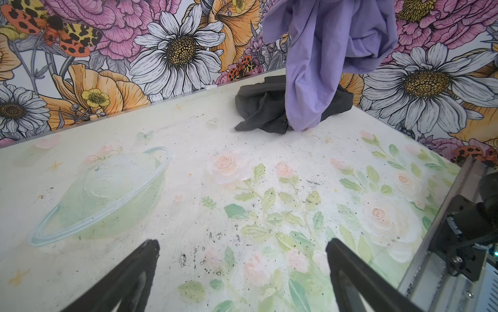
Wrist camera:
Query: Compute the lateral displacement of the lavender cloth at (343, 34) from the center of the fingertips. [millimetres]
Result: right by 191 mm
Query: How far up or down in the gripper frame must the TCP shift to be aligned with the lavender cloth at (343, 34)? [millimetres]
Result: up by 123 mm
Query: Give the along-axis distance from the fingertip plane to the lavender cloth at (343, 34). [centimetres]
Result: about 31.8 cm
